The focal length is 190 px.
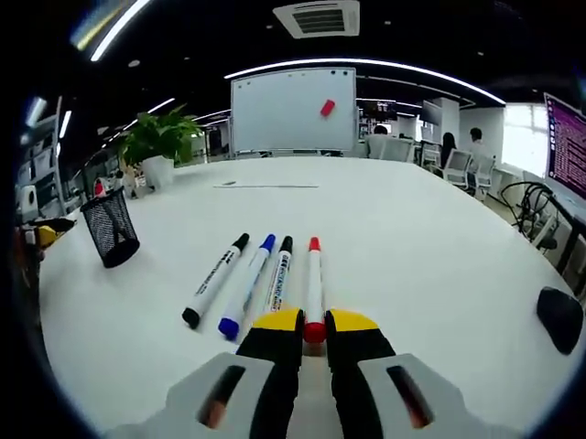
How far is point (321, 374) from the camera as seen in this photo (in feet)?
0.29

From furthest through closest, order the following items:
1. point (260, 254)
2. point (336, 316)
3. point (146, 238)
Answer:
point (146, 238), point (260, 254), point (336, 316)

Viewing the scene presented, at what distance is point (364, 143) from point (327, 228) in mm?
2716

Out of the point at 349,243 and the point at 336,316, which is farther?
the point at 349,243

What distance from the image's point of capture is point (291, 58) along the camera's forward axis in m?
3.04

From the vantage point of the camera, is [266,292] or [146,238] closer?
[266,292]

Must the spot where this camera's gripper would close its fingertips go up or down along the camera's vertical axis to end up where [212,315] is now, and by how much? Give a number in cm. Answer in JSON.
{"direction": "down", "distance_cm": 2.0}

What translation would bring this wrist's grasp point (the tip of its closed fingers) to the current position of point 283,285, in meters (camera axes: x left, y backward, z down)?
(0.030, -0.023, -0.003)

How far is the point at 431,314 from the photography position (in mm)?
118

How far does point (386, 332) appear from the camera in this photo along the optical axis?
0.367ft

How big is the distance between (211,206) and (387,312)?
366 mm

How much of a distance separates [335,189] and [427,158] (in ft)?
11.88

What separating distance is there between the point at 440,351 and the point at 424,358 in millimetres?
15

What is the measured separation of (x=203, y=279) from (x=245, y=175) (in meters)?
0.52

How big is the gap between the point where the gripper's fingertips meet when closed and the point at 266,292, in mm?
50

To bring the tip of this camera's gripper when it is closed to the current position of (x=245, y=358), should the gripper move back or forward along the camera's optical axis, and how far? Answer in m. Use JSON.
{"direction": "back", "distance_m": 0.070}

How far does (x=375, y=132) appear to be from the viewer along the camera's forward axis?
9.068 ft

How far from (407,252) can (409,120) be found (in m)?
5.56

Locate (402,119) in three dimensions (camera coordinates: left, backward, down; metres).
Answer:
(-2.617, -4.262, -2.789)

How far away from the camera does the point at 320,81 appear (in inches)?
42.49

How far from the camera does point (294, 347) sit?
0.231ft

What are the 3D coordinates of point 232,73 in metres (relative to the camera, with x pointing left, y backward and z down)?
(1.774, -3.344, -3.536)

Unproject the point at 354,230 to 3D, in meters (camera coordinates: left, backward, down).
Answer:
(-0.064, -0.252, 0.013)

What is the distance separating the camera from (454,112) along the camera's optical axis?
3425 millimetres

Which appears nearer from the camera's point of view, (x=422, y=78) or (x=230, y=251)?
(x=230, y=251)

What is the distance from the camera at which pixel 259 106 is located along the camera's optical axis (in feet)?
3.97

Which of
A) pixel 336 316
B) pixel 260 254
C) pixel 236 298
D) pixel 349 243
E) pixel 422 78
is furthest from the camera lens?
pixel 422 78
